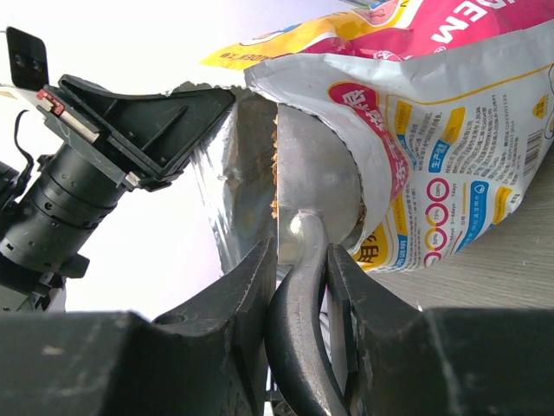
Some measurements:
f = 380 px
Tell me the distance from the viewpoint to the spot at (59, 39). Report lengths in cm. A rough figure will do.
Roughly 75 cm

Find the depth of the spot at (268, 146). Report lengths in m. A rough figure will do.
Roughly 0.24 m

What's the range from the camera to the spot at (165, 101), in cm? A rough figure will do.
Roughly 25 cm

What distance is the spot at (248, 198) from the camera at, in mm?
Roughly 243 mm

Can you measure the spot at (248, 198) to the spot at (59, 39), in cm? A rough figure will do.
Roughly 72 cm

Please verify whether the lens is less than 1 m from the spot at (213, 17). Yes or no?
Yes

